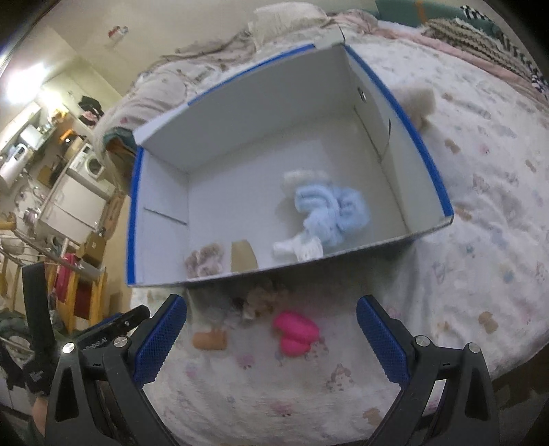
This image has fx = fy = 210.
### Tell me by how much the spot at pixel (x=267, y=349) is farther from the camera than the spot at pixel (x=431, y=256).
Approx. 3.7 centimeters

### Given the spot at pixel (x=149, y=281) and the spot at pixel (x=216, y=129), return the one closer to the camera.
The spot at pixel (x=149, y=281)

### closest to cam between the spot at pixel (x=256, y=349) and the spot at pixel (x=338, y=344)?
The spot at pixel (x=338, y=344)

### Where along the depth axis is the spot at pixel (x=280, y=375), counting from the camera?
Approx. 20.1 centimeters

### Compute the norm of the vector from the spot at pixel (x=280, y=375) to the spot at pixel (x=216, y=129).
Approx. 34.2 centimeters

